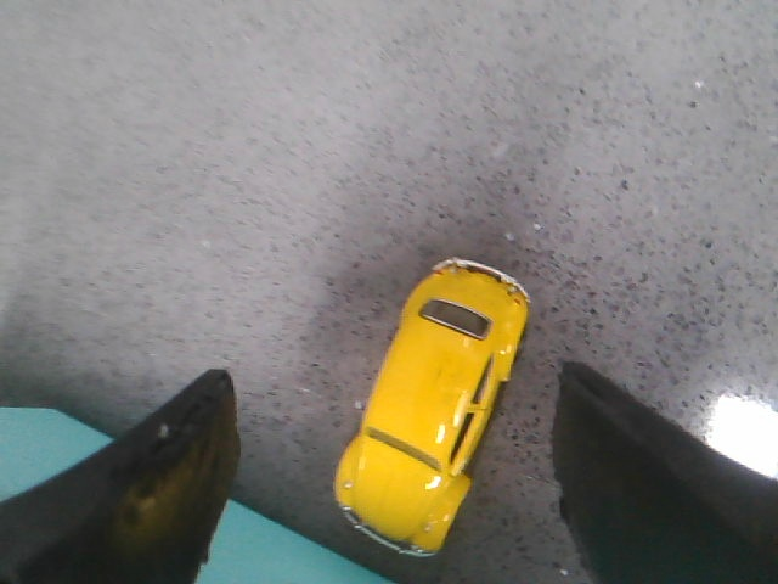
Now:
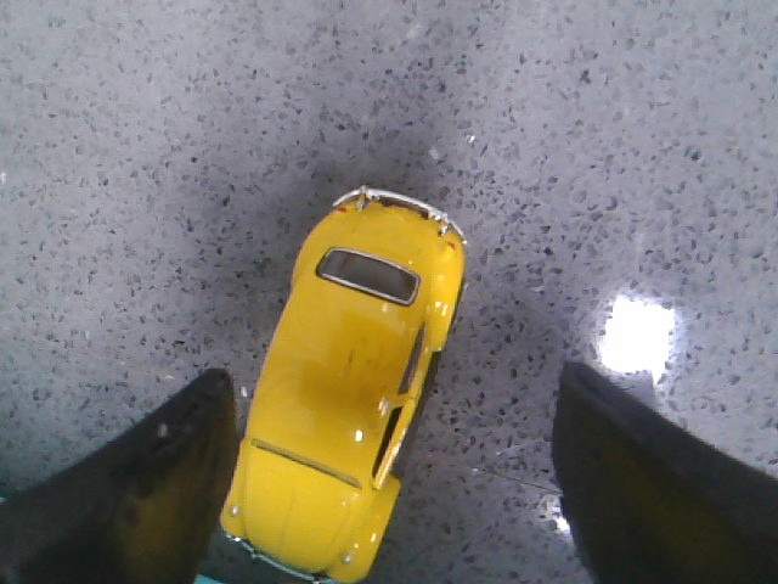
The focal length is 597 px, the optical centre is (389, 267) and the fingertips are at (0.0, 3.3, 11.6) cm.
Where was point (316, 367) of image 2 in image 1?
[414, 380]
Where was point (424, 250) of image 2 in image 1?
[497, 303]
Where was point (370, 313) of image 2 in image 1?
[454, 343]
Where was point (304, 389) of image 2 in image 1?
[404, 396]
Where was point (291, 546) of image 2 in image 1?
[386, 516]
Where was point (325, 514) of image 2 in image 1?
[413, 489]
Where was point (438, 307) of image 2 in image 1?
[504, 345]
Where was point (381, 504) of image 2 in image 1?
[454, 493]
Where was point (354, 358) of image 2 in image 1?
[441, 374]
